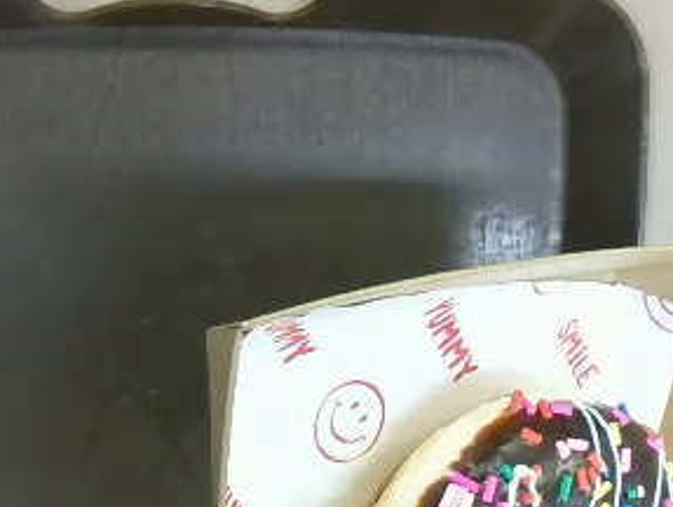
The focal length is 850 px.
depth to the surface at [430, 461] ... 16.0 centimetres
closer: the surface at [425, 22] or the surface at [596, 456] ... The surface at [596, 456]
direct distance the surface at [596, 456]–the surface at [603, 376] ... 2.7 centimetres
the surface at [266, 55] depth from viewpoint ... 26.0 centimetres
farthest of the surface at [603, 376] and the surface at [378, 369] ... The surface at [603, 376]
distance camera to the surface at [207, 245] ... 26.1 centimetres
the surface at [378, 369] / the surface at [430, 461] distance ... 2.0 centimetres
